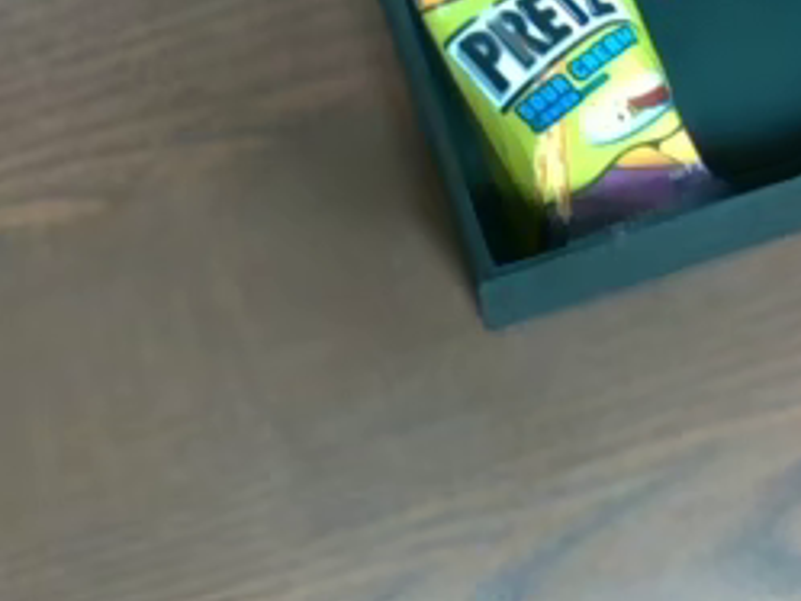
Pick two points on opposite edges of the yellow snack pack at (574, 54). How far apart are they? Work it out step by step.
Physical span ≈ 6.9 cm
Opposite edges: (467, 102), (641, 26)
Span in pixels = sqrt((641 - 467)^2 + (102 - 26)^2) = 190 px
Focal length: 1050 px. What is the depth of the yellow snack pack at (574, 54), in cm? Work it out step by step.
Depth = focal length * physical span / span in pixels = 1050 * 6.9 / 190 = 38.1 cm
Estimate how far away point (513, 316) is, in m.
0.390
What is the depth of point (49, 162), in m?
0.426
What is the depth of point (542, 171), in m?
0.373
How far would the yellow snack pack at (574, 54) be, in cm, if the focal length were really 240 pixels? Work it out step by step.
Depth = focal length * physical span / span in pixels = 240 * 6.9 / 190 = 8.7 cm
